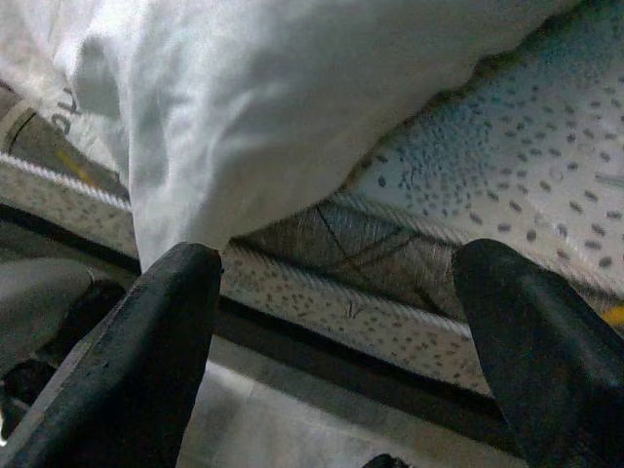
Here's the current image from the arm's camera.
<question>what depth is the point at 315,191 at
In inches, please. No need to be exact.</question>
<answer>8 inches</answer>
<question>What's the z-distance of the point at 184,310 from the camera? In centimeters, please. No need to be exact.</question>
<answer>7 centimeters</answer>
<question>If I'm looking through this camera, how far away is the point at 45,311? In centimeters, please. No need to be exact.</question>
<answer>40 centimeters</answer>
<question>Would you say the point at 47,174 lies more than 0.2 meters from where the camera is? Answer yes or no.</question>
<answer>yes</answer>
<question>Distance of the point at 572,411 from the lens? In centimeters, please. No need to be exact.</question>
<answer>6 centimeters</answer>
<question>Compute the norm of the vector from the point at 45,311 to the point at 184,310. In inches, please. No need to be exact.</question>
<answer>16 inches</answer>
